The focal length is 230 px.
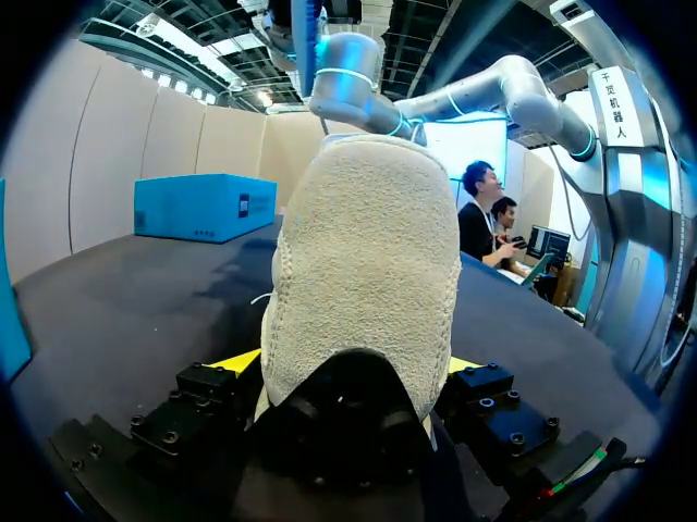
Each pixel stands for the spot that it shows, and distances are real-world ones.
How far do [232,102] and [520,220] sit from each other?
20.376 ft

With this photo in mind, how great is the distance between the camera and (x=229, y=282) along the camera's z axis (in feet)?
0.827

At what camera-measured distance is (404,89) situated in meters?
3.954

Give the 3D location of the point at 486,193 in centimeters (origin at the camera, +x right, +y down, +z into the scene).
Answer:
(84.4, -44.4, 115.5)

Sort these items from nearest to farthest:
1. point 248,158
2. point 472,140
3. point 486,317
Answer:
point 486,317
point 472,140
point 248,158

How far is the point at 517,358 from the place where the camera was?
0.522ft

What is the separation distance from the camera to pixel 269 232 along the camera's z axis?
58.5 cm

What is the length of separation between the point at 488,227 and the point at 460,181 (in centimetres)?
62.5

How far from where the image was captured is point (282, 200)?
8.348 ft

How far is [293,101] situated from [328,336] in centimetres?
625.7

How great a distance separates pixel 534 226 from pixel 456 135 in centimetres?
140.2

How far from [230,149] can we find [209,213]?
7.975ft

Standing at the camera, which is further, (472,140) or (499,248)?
(472,140)

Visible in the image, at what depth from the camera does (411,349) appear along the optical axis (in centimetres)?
6.9

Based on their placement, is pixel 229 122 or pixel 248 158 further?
pixel 248 158

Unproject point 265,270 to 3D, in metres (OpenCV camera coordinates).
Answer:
(-0.113, 0.005, 0.308)

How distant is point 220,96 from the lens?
375.7 cm

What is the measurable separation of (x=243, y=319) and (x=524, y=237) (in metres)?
2.813

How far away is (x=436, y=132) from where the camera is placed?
164.3cm

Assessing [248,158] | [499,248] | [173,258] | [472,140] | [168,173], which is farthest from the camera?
[248,158]

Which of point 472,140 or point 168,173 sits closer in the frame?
point 472,140

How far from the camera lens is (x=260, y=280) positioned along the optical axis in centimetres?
27.4

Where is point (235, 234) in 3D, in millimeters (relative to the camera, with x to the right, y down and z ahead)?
(-249, -73, 475)
